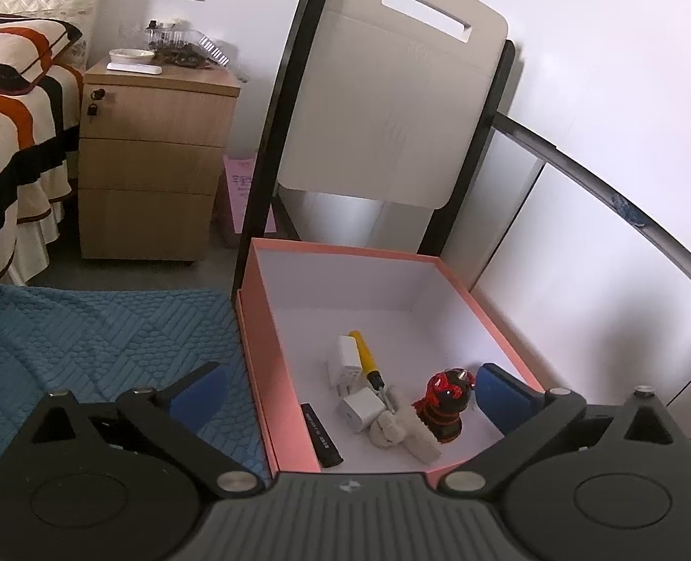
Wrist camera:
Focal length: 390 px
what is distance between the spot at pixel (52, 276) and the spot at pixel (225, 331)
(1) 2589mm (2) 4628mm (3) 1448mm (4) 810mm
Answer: 4
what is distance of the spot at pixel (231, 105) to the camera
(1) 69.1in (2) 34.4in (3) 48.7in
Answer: 2
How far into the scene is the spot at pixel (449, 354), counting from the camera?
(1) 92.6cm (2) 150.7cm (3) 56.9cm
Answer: 3
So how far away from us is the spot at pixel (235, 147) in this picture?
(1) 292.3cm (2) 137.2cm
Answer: 2
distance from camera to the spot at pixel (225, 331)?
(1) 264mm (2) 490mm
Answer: 2
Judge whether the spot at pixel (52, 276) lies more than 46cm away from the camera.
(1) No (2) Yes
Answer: 2
